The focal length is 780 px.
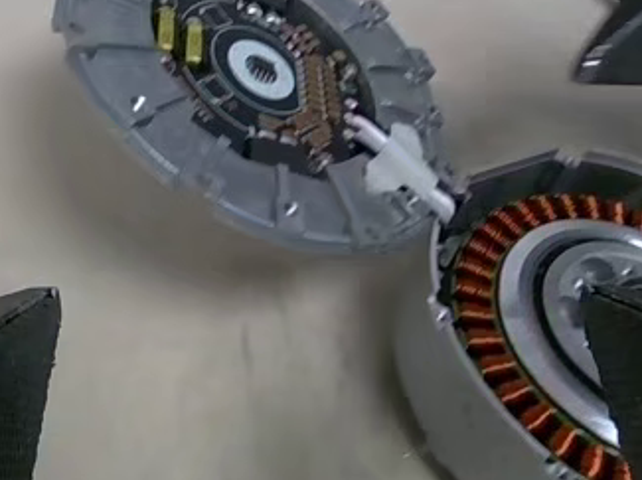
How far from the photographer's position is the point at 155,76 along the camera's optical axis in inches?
4.87

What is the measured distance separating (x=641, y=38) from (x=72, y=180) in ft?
0.389

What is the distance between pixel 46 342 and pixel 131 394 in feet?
0.134

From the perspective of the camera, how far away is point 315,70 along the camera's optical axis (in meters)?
0.155

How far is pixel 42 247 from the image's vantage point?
14.6cm

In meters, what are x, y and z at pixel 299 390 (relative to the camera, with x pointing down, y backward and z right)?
(0.027, -0.142, -0.004)

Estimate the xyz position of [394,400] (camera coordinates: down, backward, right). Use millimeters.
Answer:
(30, -146, 13)

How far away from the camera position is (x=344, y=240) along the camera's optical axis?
12.5cm

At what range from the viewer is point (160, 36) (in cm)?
13.3

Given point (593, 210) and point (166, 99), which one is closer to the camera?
point (166, 99)

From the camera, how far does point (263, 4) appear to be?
6.22 inches

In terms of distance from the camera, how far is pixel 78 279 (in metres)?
0.144

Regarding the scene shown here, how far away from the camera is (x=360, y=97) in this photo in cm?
16.0

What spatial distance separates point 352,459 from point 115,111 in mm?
71

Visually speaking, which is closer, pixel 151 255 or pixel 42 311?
pixel 42 311

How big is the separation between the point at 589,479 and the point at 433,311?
3.4 cm

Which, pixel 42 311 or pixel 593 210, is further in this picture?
pixel 593 210

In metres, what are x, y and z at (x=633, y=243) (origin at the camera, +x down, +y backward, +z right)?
(0.001, -0.157, 0.060)

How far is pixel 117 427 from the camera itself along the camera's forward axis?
0.418 ft

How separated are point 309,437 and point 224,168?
50mm

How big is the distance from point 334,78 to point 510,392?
0.070 meters
